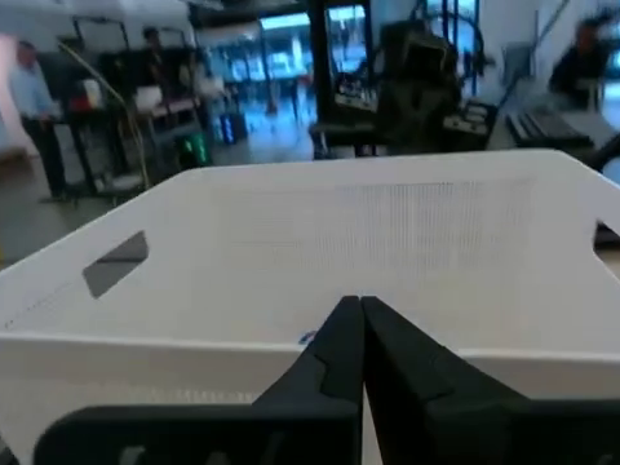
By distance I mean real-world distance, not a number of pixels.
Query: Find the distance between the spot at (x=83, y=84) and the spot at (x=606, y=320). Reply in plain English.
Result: In the real scene, the spot at (x=83, y=84) and the spot at (x=606, y=320) are separated by 401.3 centimeters, point to point.
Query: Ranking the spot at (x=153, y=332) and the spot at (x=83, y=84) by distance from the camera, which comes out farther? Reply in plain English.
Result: Given the spot at (x=153, y=332) and the spot at (x=83, y=84), the farther one from the lens is the spot at (x=83, y=84).
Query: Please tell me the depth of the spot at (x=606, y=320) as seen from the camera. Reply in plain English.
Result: The spot at (x=606, y=320) appears at a camera distance of 26.3 centimeters.
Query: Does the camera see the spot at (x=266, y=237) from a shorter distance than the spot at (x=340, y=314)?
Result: no
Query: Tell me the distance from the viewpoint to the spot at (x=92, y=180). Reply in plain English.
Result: From the viewpoint of this photo, the spot at (x=92, y=180) is 390.5 centimeters away.
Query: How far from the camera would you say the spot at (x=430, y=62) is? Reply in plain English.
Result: The z-distance from the camera to the spot at (x=430, y=62) is 45.8 centimeters.
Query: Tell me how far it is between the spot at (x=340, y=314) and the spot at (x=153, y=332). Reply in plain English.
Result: The distance from the spot at (x=340, y=314) to the spot at (x=153, y=332) is 29.3 centimeters.
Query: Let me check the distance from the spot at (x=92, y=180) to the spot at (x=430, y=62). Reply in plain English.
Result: The distance of the spot at (x=92, y=180) from the spot at (x=430, y=62) is about 407.5 centimeters.
